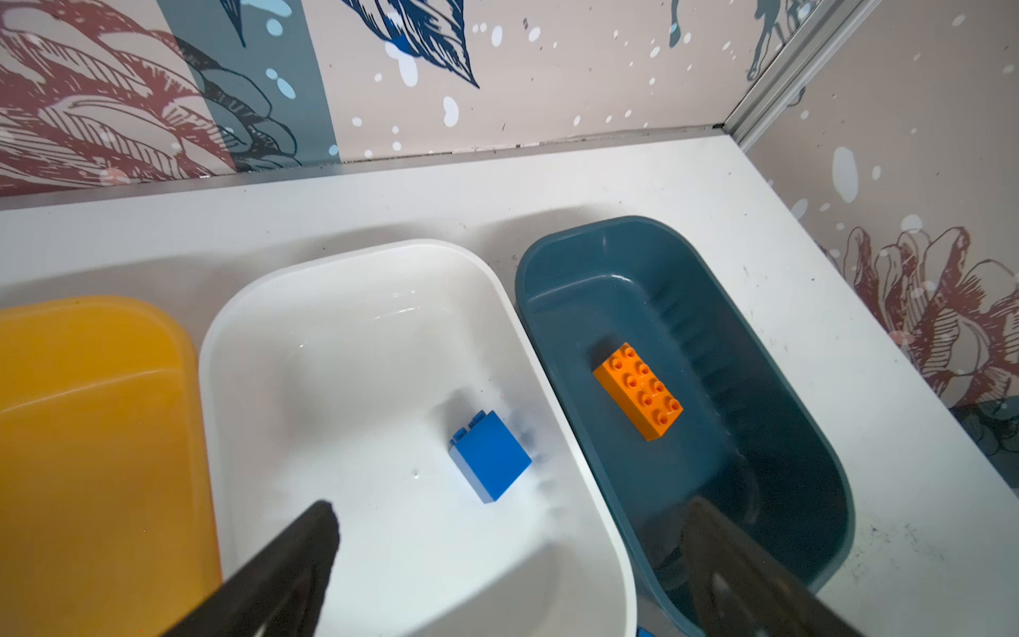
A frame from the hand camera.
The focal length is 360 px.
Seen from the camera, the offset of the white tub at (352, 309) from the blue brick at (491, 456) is 9.7 cm to the left, 8.3 cm up and 3.1 cm forward.
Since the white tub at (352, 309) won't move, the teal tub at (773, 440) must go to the left in the image to meet it.
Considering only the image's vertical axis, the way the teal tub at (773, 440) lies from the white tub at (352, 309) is down.
